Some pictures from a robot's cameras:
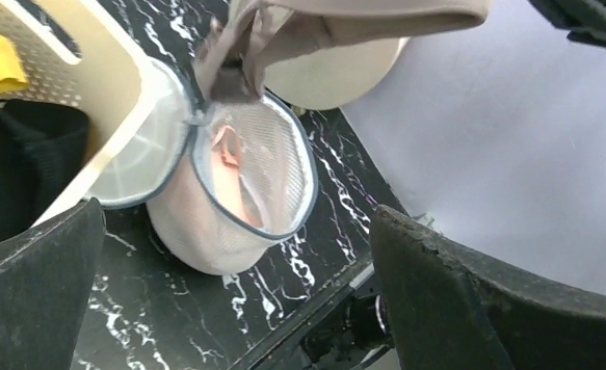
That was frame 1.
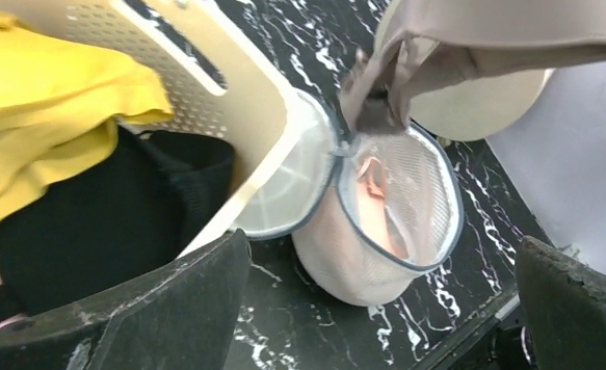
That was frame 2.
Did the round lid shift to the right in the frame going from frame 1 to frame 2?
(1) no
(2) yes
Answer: 2
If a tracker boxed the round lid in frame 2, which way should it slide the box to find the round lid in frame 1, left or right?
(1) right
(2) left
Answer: 2
